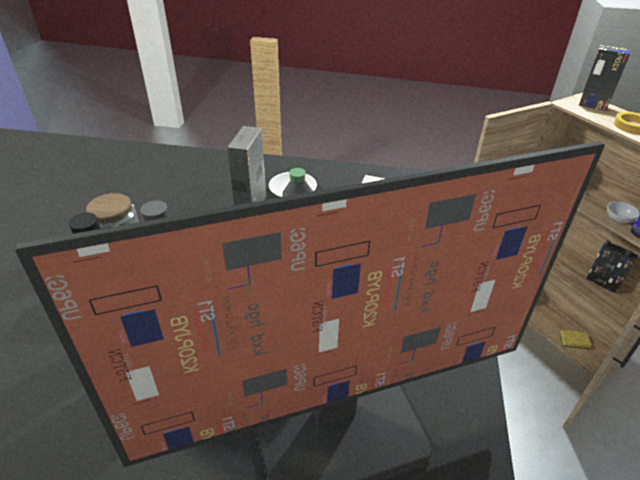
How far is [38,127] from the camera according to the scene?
3.243 metres

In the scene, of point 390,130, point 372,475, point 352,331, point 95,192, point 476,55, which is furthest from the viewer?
point 476,55

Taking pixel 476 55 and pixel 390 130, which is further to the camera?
pixel 476 55

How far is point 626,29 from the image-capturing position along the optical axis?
1652 mm

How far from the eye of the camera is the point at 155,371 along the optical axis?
0.479 meters

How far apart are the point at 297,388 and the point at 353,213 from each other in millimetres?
251

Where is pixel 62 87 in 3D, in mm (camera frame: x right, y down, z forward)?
(-1979, -1172, 3754)

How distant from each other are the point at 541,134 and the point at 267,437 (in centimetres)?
143.4

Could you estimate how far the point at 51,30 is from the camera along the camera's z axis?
14.759 feet

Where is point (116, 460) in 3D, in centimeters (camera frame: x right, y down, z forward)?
(-26.8, 29.0, 64.2)

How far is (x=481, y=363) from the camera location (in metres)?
0.771

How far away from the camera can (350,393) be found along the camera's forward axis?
24.58 inches

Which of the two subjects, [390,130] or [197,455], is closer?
[197,455]

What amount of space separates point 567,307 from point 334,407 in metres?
1.666

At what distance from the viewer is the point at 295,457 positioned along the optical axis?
639 mm

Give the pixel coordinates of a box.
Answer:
[247,166]

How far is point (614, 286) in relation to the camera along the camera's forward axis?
1.711 meters

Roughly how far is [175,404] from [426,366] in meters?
0.320
